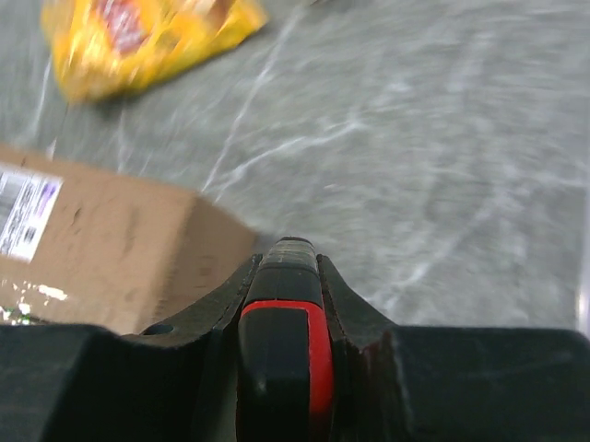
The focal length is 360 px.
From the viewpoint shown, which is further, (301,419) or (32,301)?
(32,301)

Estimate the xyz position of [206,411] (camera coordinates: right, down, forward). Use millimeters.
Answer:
(-18, 35, 66)

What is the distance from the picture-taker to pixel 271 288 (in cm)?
9.4

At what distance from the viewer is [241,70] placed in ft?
1.409

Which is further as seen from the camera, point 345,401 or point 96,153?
point 96,153

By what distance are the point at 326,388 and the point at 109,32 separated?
0.487 meters

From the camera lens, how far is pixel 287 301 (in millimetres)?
88

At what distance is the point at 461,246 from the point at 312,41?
289mm

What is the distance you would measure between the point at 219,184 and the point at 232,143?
50mm

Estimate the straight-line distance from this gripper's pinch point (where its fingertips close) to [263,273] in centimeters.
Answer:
4.6

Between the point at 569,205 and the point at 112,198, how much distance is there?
16.71 inches

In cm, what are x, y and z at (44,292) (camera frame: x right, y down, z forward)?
(-14.9, 4.3, 20.8)

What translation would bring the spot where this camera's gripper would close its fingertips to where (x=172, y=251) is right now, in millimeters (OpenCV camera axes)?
(-68, 0, 56)

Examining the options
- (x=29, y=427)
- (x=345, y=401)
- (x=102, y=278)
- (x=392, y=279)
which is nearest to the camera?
(x=29, y=427)

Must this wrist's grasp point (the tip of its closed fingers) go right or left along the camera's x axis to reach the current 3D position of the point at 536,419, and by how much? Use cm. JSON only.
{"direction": "right", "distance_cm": 2.5}

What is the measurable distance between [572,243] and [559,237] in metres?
0.015

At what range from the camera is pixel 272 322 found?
0.261ft

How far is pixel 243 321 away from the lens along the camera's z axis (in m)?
0.083

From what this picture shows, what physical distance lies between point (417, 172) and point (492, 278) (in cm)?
13.4

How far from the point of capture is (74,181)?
0.716 feet

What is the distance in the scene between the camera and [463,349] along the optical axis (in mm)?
33

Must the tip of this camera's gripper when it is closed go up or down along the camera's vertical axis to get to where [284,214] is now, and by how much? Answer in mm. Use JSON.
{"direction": "up", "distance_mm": 24}

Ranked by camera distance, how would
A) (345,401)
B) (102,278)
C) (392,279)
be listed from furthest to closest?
1. (392,279)
2. (102,278)
3. (345,401)

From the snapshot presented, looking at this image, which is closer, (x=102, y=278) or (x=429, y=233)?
(x=102, y=278)

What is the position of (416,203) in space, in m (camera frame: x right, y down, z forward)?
(0.122, -0.017, 0.387)

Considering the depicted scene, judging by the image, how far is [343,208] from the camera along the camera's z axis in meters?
0.393

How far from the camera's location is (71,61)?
1.379ft
